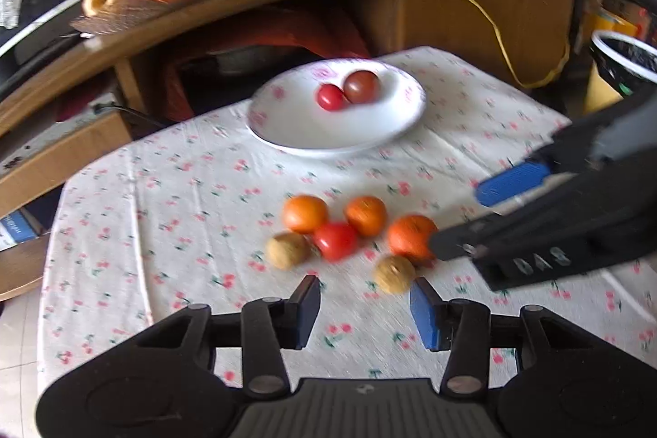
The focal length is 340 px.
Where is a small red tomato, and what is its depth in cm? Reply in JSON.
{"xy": [330, 98], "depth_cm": 35.1}
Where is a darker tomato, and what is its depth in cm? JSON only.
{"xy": [361, 85], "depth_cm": 34.7}
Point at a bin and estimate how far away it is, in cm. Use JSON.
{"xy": [629, 63], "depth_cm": 46.6}
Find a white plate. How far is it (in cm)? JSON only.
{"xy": [290, 127], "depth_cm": 34.7}
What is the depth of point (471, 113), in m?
0.362
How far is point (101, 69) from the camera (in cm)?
30.3
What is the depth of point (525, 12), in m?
0.524
